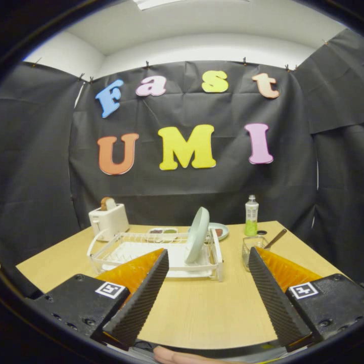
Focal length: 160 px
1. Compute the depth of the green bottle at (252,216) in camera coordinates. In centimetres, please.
64.5 centimetres
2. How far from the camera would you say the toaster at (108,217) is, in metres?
0.669 metres
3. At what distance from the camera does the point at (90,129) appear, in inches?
40.0 inches
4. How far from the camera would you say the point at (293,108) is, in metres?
0.811 metres
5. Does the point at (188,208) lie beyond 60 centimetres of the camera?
yep
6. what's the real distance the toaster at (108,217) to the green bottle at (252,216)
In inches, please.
25.1 inches
